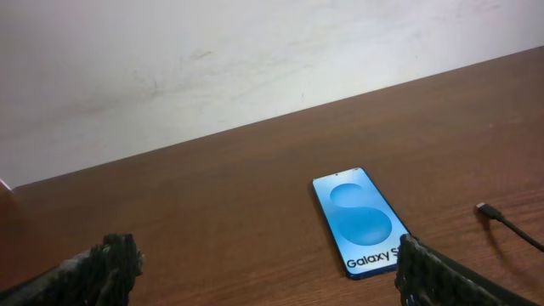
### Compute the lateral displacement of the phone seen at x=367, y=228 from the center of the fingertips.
Right 103 millimetres.

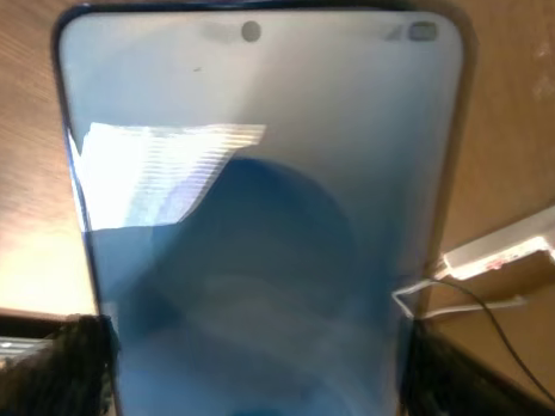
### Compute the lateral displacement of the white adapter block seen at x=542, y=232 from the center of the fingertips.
Right 303 millimetres.

